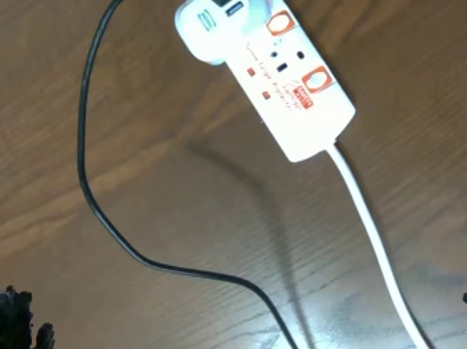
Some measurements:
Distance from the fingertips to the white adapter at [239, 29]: 269 millimeters.
